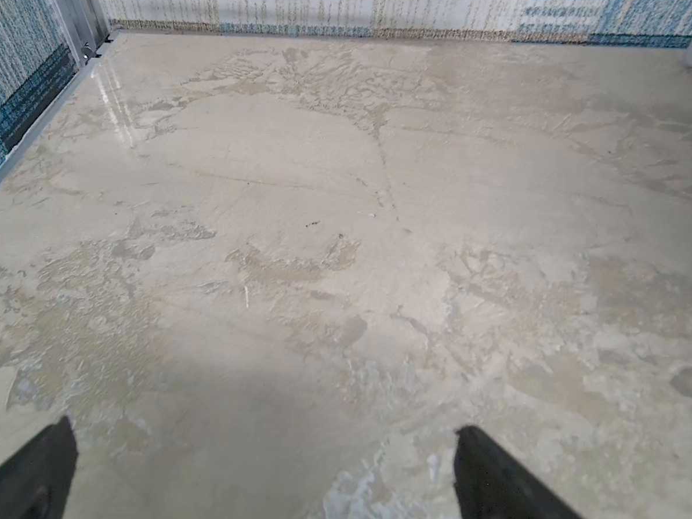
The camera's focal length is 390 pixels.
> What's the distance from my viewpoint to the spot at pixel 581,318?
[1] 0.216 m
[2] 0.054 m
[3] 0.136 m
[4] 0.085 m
1
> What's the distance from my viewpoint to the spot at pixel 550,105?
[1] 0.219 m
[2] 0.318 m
2
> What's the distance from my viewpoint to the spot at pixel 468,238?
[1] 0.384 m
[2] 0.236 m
2
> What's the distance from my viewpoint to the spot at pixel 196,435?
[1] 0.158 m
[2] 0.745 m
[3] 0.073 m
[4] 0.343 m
1
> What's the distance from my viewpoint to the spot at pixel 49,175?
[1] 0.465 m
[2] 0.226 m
2
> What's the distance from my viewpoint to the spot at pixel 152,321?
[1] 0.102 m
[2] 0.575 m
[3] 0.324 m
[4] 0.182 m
4
